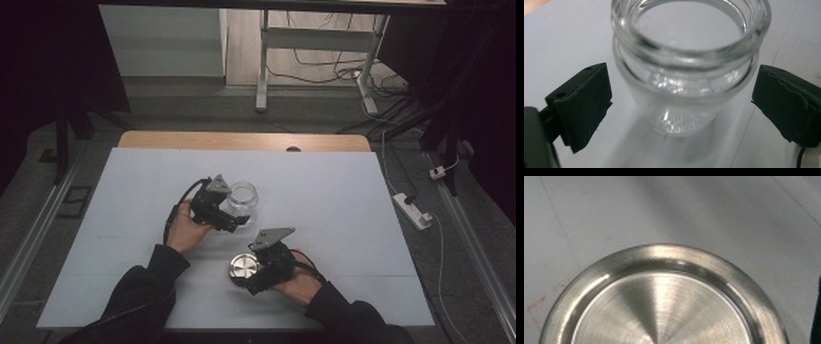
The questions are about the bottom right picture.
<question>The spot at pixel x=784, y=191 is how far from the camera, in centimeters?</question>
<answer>15.6</answer>
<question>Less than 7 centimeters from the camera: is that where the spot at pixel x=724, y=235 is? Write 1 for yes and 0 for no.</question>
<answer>0</answer>
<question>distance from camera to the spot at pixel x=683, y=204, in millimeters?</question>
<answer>153</answer>
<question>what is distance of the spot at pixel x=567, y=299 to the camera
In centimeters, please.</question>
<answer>10.8</answer>
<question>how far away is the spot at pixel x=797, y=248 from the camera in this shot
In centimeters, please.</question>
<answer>14.1</answer>
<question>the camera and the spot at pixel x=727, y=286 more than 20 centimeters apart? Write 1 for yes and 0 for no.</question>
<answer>0</answer>
